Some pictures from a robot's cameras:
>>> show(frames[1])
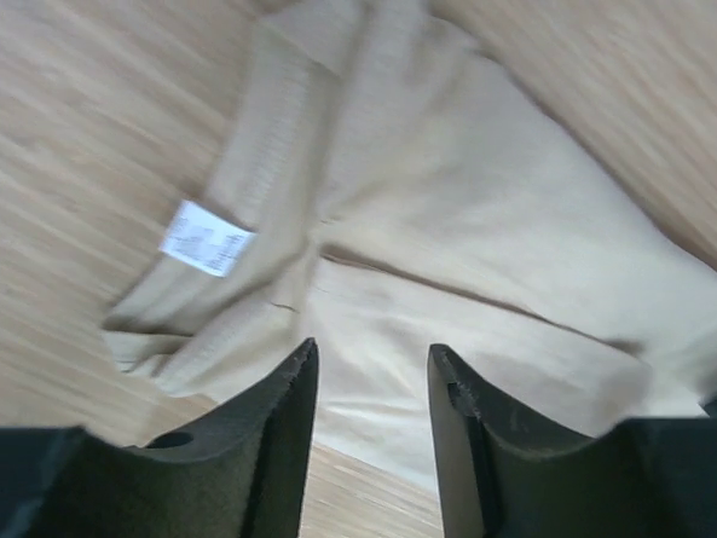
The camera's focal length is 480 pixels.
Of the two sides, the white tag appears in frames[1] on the left.
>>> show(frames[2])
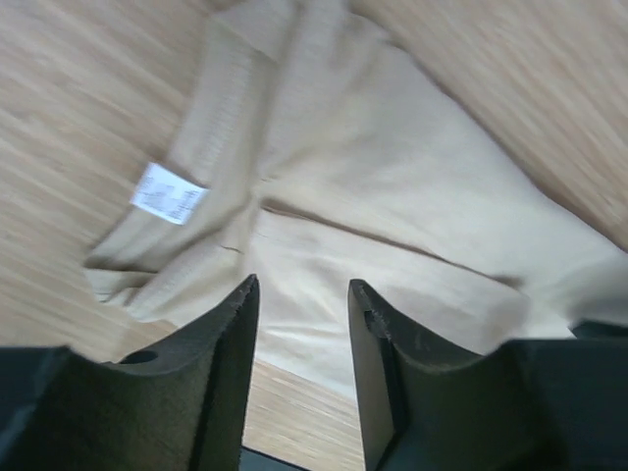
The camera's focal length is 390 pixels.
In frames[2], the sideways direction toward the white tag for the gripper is left.
